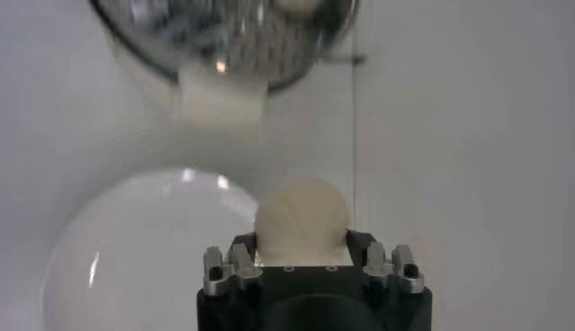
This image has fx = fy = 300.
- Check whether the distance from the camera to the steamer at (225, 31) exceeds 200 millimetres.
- yes
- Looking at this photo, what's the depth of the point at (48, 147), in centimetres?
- About 38.2 centimetres.
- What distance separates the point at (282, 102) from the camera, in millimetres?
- Its depth is about 523 millimetres.
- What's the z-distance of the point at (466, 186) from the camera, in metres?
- Maybe 0.688 metres.
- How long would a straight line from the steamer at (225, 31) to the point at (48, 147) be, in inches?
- I'd say 10.9 inches.
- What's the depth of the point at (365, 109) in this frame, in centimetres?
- About 59.2 centimetres.
